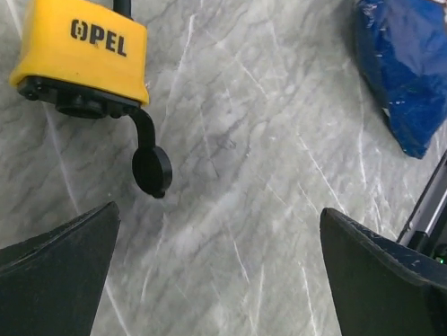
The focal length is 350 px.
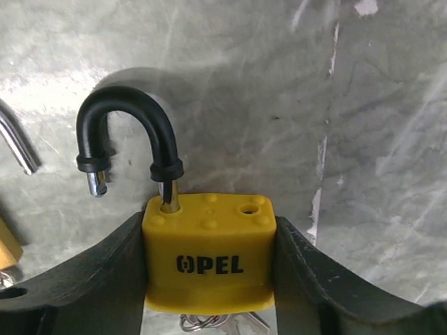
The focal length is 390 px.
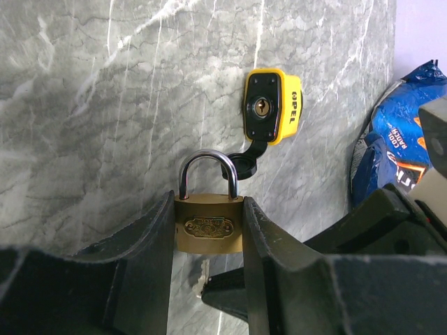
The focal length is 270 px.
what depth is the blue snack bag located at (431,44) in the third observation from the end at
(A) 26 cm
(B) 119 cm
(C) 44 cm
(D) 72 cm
A
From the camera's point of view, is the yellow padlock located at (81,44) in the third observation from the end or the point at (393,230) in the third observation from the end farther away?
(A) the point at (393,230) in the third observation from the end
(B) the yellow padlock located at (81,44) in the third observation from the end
A
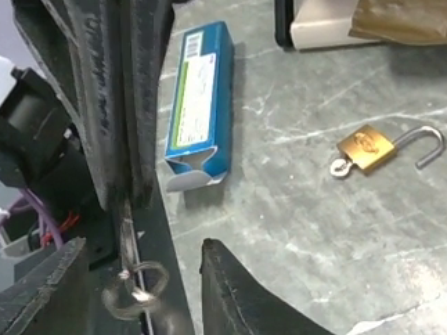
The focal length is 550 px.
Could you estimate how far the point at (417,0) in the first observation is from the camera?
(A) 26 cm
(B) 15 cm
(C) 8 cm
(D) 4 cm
A
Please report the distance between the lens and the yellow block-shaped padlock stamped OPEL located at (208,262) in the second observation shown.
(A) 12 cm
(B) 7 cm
A
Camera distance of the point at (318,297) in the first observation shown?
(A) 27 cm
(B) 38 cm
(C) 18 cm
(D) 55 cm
A
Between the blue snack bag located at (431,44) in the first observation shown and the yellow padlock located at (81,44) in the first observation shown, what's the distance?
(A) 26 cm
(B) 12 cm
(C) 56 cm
A
